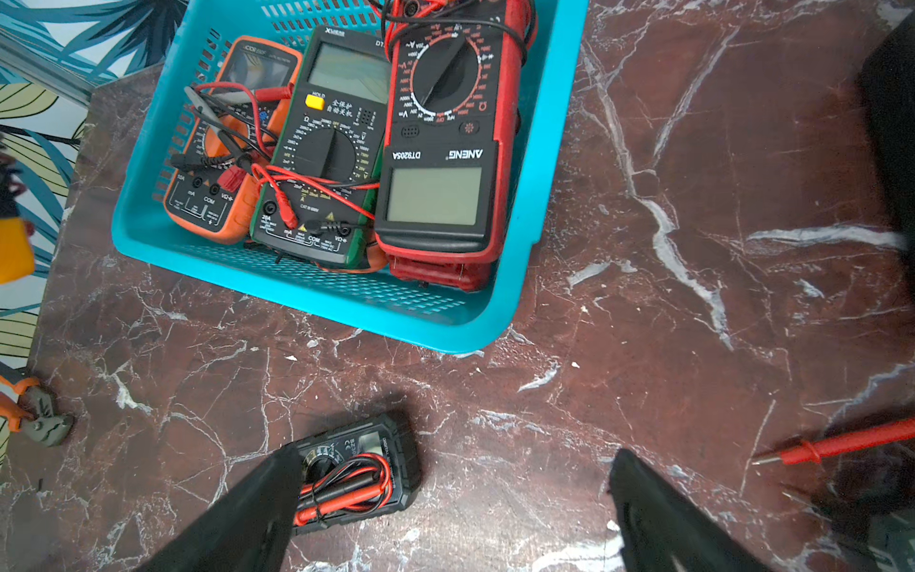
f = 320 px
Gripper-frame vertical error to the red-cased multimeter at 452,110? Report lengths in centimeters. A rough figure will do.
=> 9 cm up.
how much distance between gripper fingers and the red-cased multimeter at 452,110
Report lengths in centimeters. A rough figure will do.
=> Approximately 18 cm.
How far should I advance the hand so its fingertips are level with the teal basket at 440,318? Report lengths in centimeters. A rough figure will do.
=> Approximately 10 cm.
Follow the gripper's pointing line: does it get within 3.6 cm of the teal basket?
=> Yes.
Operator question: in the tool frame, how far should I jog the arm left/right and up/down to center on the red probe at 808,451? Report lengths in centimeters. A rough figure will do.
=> 21 cm right; 8 cm down.
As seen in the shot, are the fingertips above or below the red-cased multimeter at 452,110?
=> Below.
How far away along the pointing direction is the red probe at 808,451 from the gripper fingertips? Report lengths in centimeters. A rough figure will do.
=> Approximately 7 cm.
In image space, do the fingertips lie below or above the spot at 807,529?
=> Above.
